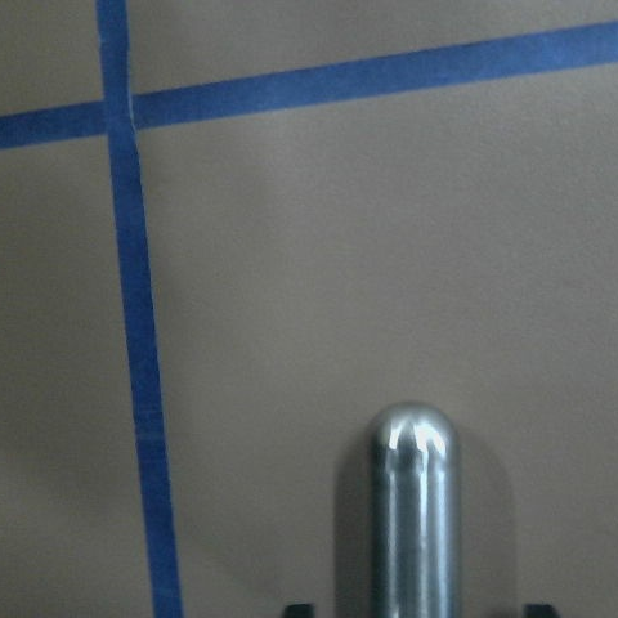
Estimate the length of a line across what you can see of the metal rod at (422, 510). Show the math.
True span ≈ 2.2 cm
Endpoints: (373, 510), (459, 510)
Span in pixels = 459 - 373 = 86 px
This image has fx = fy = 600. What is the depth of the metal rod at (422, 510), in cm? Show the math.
Depth = focal length × true span / span in pixels = 600 × 2.2 / 86 = 15.3 cm
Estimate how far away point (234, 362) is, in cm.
16.9
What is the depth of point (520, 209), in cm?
15.1
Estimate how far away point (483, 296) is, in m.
0.15
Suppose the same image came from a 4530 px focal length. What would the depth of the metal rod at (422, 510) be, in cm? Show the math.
Depth = focal length × true span / span in pixels = 4530 × 2.2 / 86 = 115.9 cm
